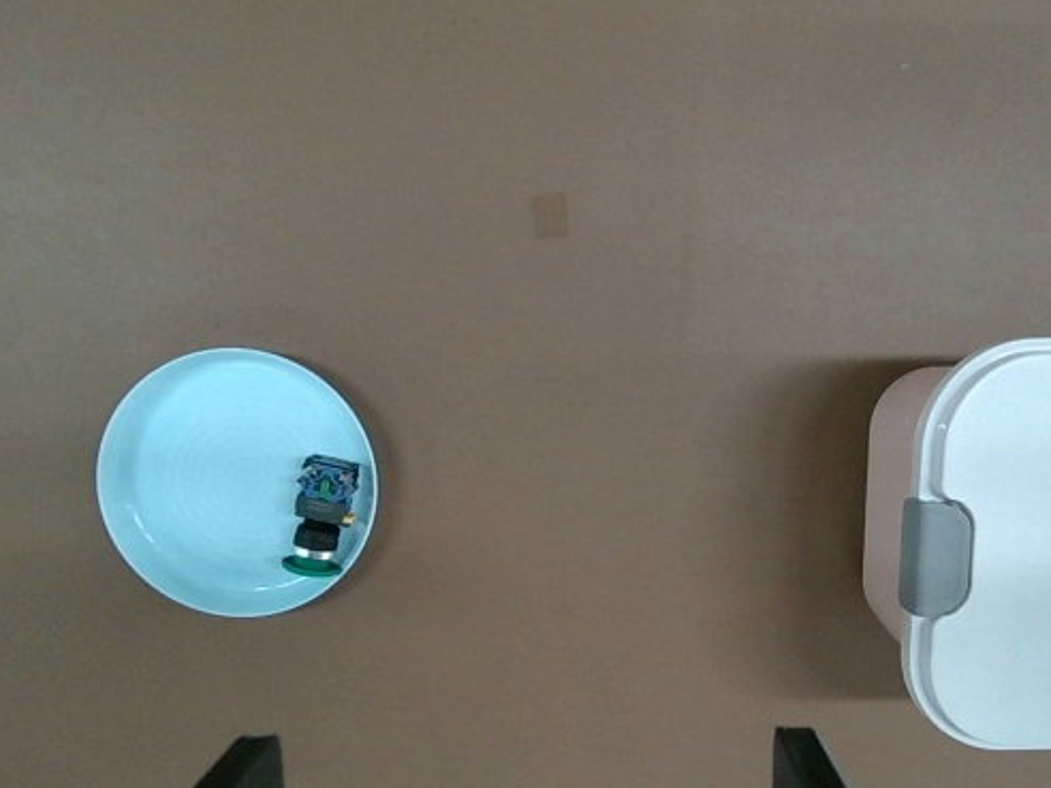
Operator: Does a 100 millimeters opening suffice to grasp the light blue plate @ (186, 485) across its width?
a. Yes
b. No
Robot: b. No
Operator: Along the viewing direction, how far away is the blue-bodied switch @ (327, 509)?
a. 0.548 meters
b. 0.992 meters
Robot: a. 0.548 meters
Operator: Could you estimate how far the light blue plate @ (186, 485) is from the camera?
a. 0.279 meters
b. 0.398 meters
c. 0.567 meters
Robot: c. 0.567 meters
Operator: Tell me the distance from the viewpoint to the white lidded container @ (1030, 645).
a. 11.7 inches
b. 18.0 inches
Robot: b. 18.0 inches
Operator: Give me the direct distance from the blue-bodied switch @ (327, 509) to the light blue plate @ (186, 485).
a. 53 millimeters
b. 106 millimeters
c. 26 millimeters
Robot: b. 106 millimeters
